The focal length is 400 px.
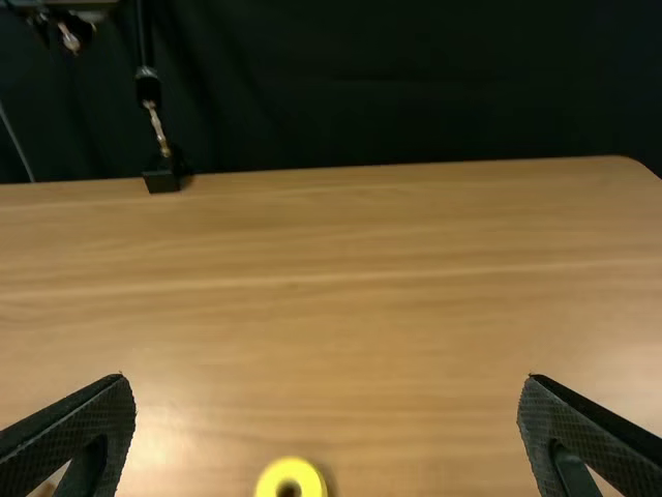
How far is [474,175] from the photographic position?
1.908 feet

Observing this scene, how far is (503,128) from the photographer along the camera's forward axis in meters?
0.669

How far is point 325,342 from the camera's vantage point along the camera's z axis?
0.376 m

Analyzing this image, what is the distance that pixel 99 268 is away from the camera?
1.527 ft

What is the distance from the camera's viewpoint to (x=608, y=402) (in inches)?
12.57

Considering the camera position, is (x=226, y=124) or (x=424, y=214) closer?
(x=424, y=214)

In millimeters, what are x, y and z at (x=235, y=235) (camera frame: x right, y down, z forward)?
(-111, -18, 502)

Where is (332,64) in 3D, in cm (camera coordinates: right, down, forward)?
(1.3, -29.0, 62.5)

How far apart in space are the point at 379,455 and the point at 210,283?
9.74 inches

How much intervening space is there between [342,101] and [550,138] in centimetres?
35.7

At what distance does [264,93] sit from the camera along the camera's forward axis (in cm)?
66.0

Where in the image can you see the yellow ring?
(272,483)

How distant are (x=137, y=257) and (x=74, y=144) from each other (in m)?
0.376

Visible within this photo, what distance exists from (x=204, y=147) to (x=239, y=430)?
0.545 meters

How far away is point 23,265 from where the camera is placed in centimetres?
47.7

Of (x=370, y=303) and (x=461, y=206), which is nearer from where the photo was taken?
(x=370, y=303)

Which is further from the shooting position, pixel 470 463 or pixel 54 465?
pixel 470 463

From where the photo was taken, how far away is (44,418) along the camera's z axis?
7.0 cm
